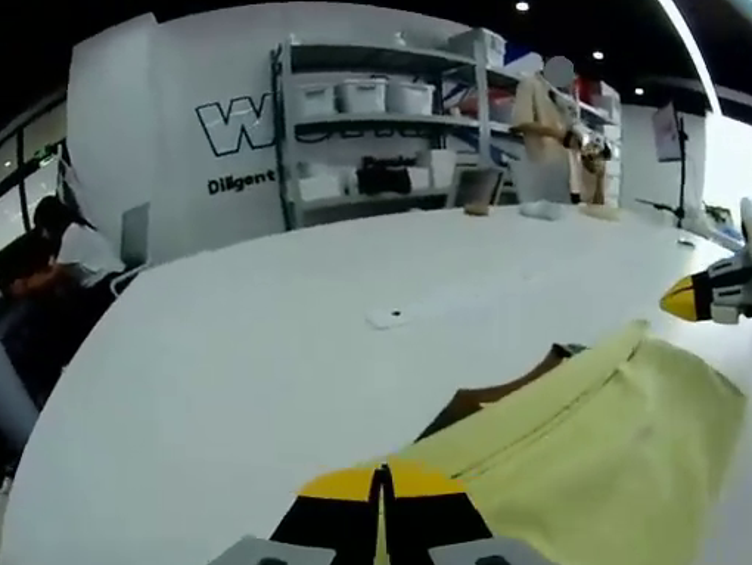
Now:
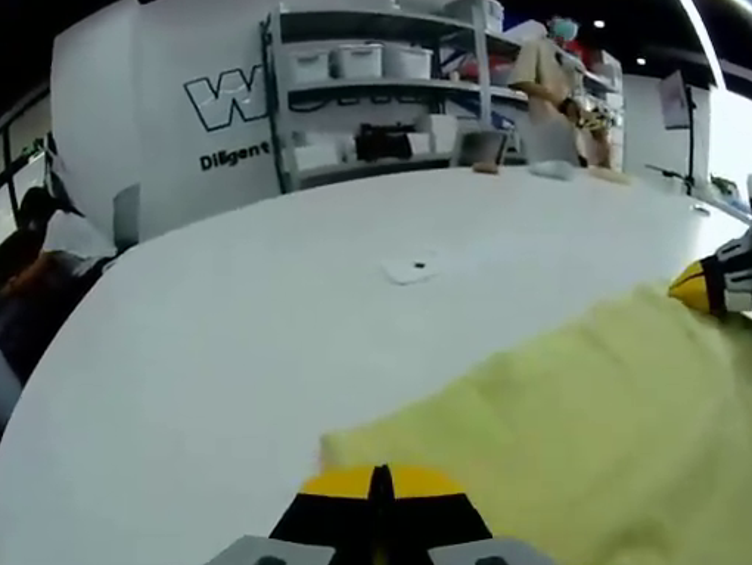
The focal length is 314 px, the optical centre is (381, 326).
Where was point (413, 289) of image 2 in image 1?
[398, 333]
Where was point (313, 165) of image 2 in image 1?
[316, 197]
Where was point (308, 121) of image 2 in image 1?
[313, 152]
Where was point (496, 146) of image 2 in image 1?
[492, 183]
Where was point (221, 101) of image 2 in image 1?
[231, 127]
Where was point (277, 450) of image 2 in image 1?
[287, 444]
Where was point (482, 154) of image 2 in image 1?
[479, 190]
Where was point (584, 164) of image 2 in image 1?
[576, 201]
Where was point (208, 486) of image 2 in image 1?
[235, 467]
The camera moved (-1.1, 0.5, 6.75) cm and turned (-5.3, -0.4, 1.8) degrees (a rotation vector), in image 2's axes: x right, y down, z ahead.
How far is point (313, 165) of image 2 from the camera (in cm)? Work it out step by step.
Match in image 1: (316, 197)
Lens distortion: too large to triangulate
Depth: about 163.7 cm
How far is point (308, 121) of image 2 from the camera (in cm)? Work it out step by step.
Match in image 1: (313, 152)
Lens distortion: too large to triangulate
Depth: about 195.8 cm
